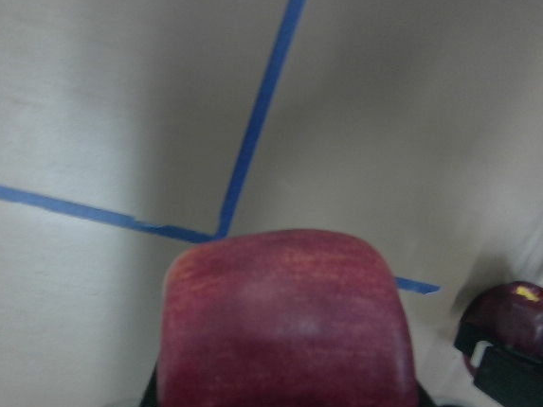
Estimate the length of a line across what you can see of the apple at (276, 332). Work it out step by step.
True size: about 7.3 cm
Edge pixels: (162, 332), (407, 332)
Size in the image = 407 - 162 = 245 px
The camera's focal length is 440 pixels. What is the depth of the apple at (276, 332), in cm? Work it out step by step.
Depth = focal length * true size / size in the image = 440 * 7.3 / 245 = 13.1 cm
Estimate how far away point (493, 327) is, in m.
0.335
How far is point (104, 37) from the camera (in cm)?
26.4
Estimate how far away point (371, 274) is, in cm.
13.7
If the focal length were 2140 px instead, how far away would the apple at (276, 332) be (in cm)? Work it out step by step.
Depth = focal length * true size / size in the image = 2140 * 7.3 / 245 = 63.8 cm
